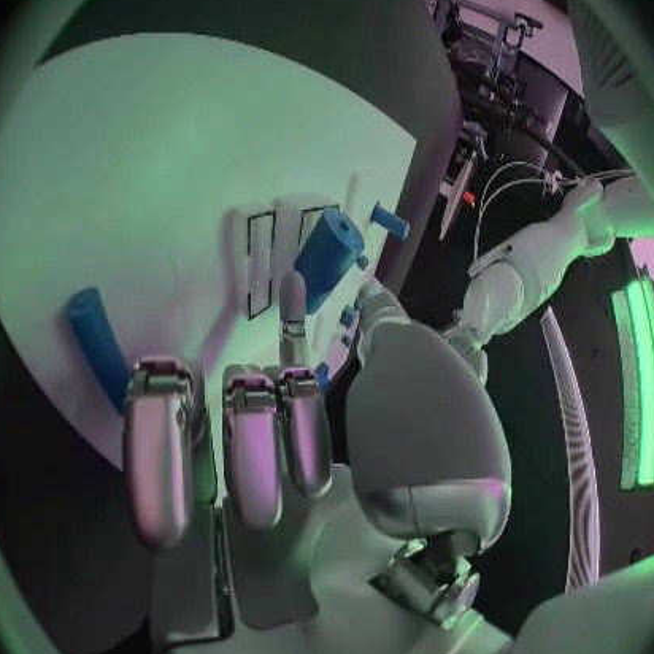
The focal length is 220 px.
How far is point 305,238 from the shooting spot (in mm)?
132

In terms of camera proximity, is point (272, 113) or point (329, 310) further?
point (329, 310)

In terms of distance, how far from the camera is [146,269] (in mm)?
72

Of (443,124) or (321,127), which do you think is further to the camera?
(443,124)

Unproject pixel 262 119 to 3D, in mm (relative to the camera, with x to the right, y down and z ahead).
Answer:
(-31, -82, 84)

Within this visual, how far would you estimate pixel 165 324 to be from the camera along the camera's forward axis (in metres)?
0.091

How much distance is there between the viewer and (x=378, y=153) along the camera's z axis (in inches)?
7.16

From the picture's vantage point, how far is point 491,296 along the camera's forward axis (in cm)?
27.6

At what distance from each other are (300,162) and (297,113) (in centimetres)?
2.5

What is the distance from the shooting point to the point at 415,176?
308 millimetres

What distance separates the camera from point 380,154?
0.184 metres

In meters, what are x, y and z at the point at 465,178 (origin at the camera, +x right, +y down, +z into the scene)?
(0.921, -0.814, 1.132)

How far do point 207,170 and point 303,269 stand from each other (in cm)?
7.0

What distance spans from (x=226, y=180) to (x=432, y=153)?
40.9cm

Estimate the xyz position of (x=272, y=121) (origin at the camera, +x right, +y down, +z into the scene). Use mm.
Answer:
(-28, -84, 88)

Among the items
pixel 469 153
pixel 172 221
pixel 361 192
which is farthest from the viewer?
pixel 469 153

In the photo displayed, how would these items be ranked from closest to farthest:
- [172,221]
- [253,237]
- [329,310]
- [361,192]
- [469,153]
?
[172,221], [253,237], [361,192], [329,310], [469,153]

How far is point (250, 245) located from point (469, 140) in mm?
1536

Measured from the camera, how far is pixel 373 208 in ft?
0.721

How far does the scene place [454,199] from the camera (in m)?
1.256

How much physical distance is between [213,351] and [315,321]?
0.126 meters

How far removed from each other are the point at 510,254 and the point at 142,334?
0.459 metres
